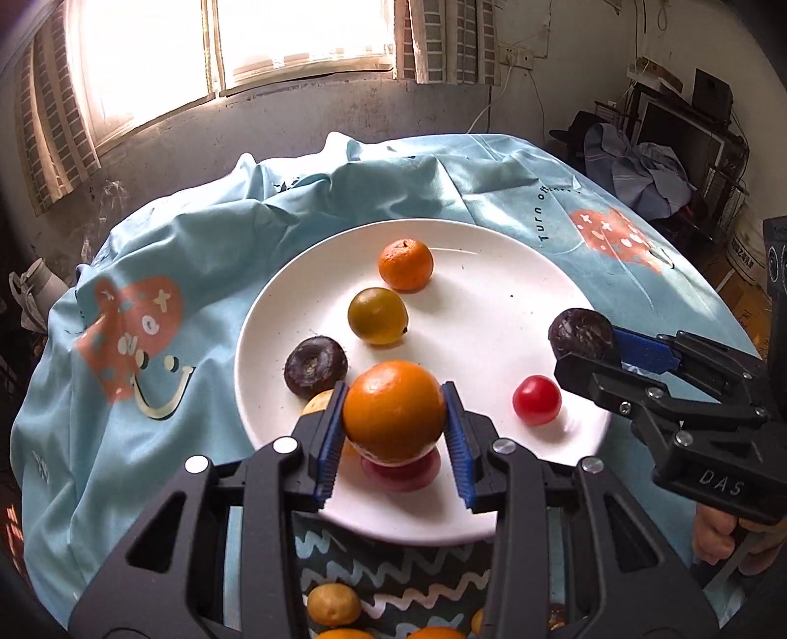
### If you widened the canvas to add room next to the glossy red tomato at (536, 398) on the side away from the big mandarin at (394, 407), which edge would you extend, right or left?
right

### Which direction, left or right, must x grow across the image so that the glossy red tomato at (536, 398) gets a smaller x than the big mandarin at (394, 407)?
left

